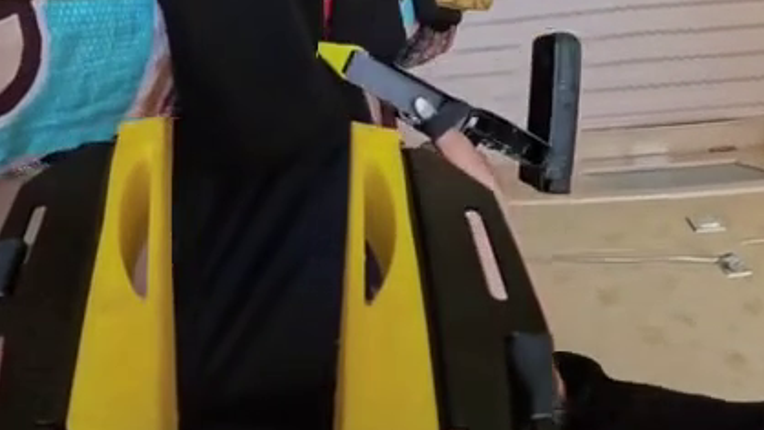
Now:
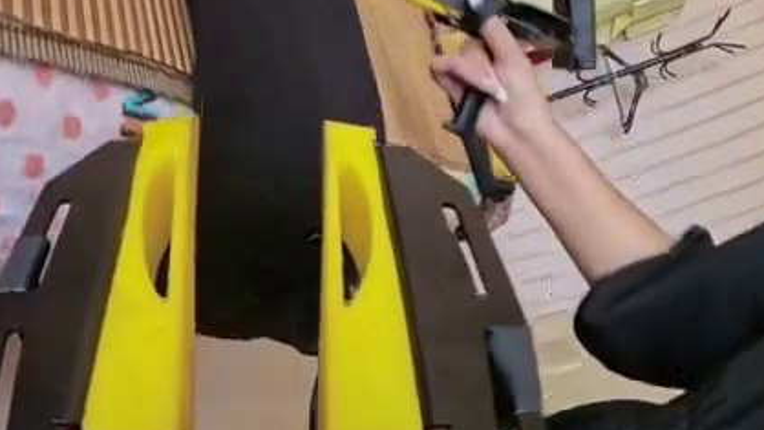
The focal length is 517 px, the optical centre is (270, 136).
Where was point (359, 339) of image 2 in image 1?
moved
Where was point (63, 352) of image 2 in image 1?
on the gripper
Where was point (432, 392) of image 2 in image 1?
on the gripper
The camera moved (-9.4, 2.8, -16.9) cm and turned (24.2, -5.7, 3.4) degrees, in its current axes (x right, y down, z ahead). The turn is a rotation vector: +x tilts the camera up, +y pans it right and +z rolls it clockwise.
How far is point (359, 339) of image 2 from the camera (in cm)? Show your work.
Match in image 1: it moved, so can't triangulate
Depth by eye ≈ 7.3 cm
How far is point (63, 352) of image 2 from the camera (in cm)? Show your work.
Match in image 1: it moves with the camera, so can't triangulate
Depth by eye ≈ 6.9 cm
